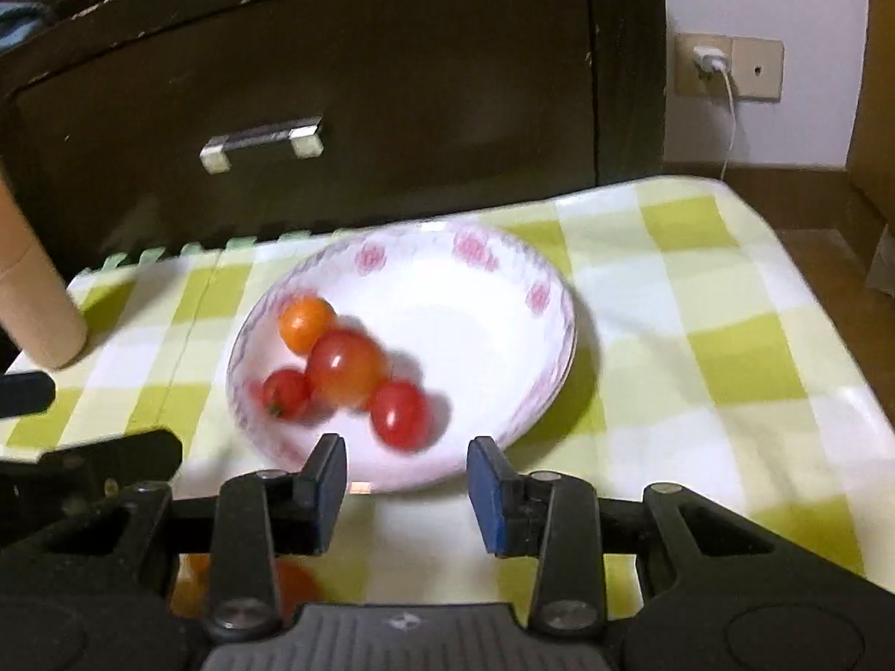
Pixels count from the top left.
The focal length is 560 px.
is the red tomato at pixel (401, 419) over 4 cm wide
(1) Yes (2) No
(2)
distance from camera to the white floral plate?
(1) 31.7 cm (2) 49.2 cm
(1)
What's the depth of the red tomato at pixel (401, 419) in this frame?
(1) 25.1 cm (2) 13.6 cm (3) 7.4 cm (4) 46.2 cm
(1)
